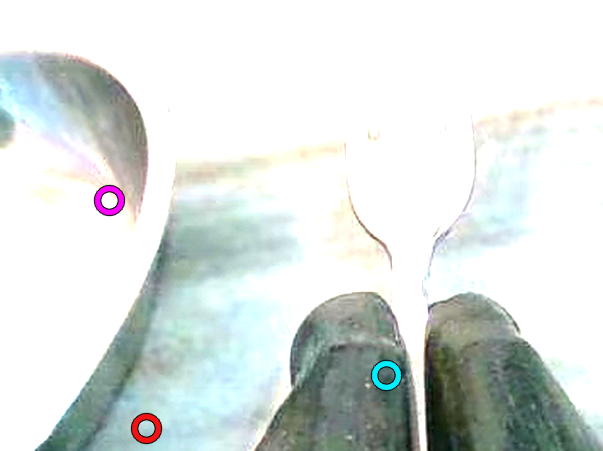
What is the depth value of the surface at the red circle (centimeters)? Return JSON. {"result_cm": 11.5}
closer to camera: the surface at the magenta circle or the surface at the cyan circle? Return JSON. {"result": "surface at the cyan circle"}
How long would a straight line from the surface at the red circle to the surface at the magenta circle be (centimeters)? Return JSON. {"result_cm": 6.0}
